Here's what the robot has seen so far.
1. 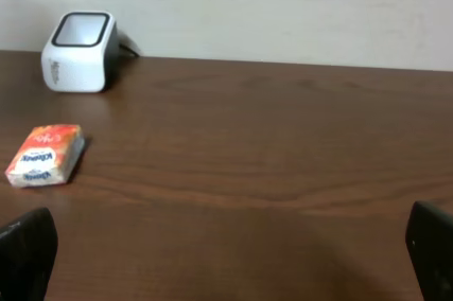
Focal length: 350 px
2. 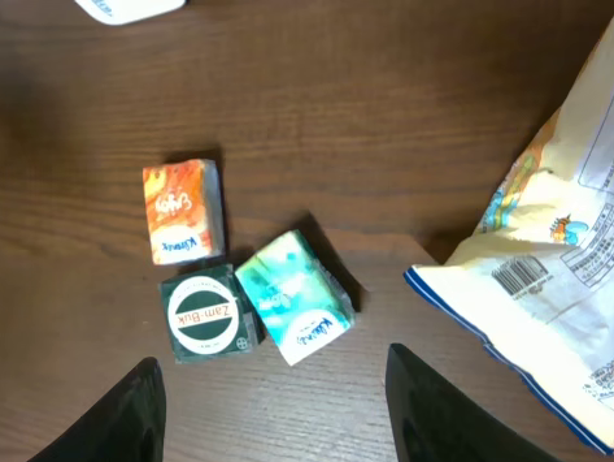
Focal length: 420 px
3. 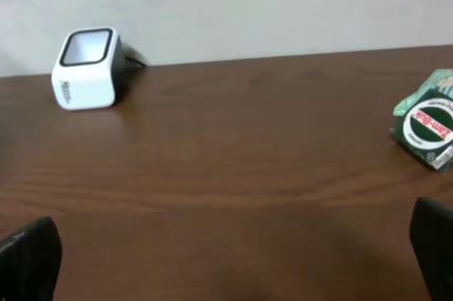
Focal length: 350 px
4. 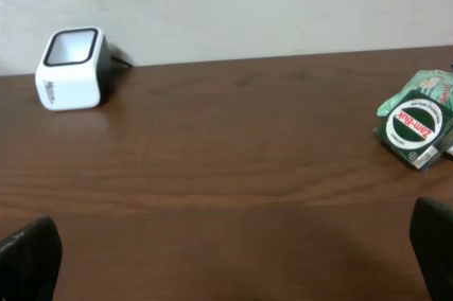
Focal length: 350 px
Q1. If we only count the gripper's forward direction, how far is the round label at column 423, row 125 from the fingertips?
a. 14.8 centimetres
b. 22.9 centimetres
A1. b.

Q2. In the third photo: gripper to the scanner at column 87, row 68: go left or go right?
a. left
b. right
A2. a.

